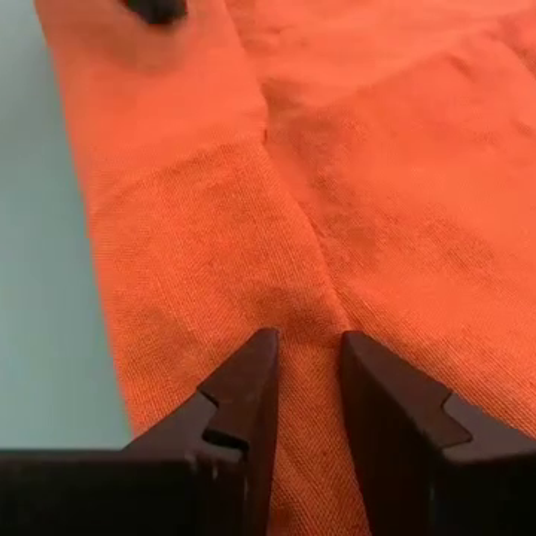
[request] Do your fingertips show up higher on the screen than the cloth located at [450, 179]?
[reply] no
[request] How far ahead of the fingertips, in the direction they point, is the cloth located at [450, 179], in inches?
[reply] about 1.8 inches
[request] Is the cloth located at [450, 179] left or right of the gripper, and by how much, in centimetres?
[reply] 4.4 centimetres to the right
